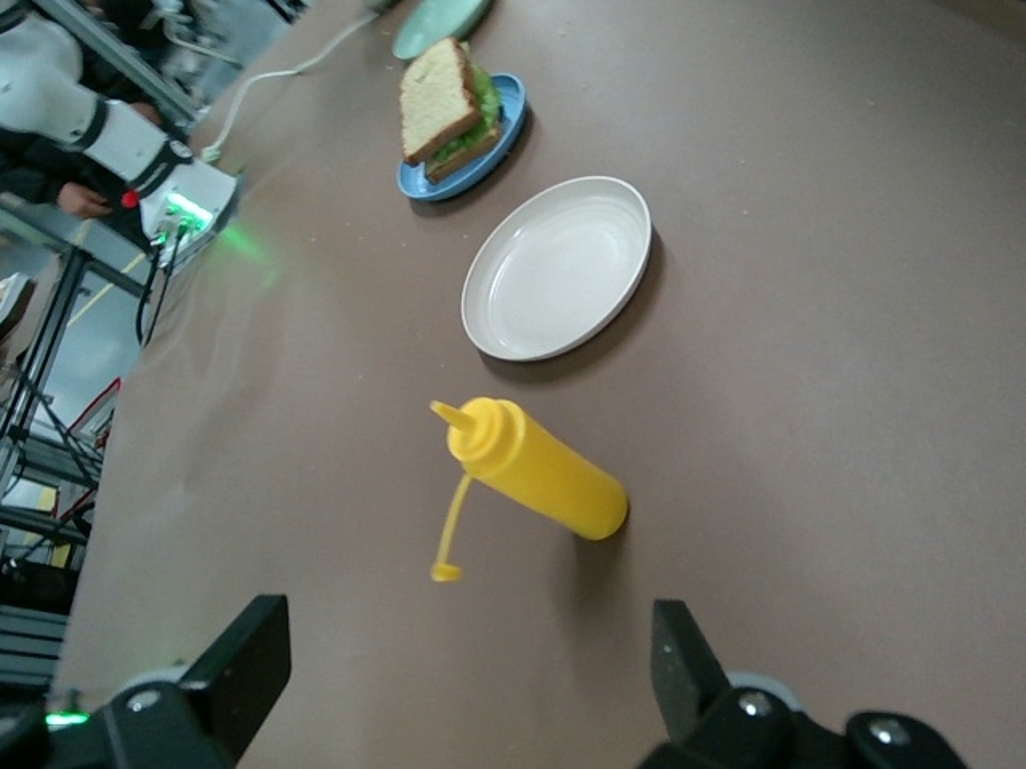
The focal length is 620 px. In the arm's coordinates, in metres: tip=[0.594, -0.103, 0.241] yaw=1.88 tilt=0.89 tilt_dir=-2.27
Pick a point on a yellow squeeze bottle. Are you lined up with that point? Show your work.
Yellow squeeze bottle: at (504, 449)
Where the gripper would land if lowered vertically: (745, 707)
Offset right in the image ≈ -0.061 m
Offset up in the image ≈ 0.114 m
Image right, in the arm's axes = (cos(yaw), sin(yaw)) = (cos(1.88), sin(1.88)) = (-0.304, 0.953)
Image up, in the arm's axes = (-sin(yaw), cos(yaw)) = (-0.953, -0.304)
Move = offset right * image right + offset up * image up = -0.061 * (-0.304, 0.953) + 0.114 * (-0.953, -0.304) = (-0.090, -0.093) m
Goal = tip + move = (0.594, -0.103) + (-0.090, -0.093) = (0.504, -0.196) m
Length of the move = sqrt((-0.090)^2 + (-0.093)^2) = 0.129 m
Lined up (within 0.02 m)? 0.129 >= 0.02, so no
